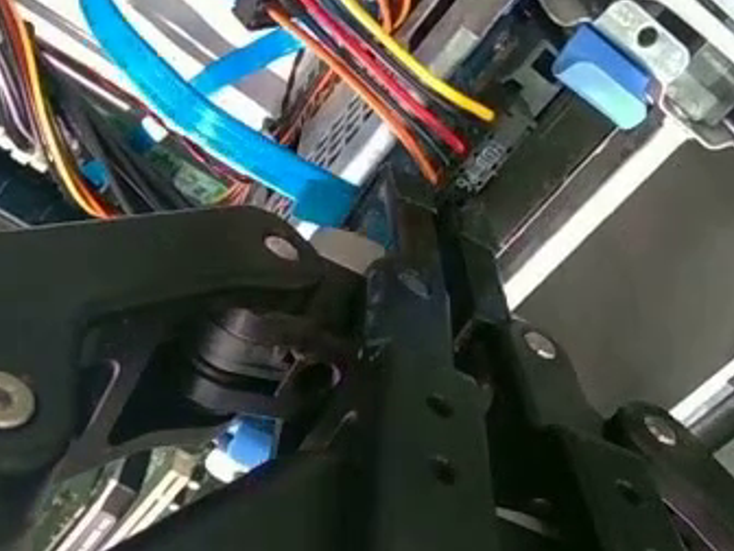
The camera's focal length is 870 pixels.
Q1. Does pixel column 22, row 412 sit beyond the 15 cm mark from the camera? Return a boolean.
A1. False

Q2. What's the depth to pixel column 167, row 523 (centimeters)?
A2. It's about 7.5 cm away.

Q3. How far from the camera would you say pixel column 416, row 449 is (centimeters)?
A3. It's roughly 8.6 cm from the lens.

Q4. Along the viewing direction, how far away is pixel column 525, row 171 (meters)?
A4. The camera is 0.161 m from pixel column 525, row 171.

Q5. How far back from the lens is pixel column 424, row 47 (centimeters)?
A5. Roughly 17.0 cm.

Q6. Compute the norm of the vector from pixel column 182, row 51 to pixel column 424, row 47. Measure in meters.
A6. My estimate is 0.158 m.

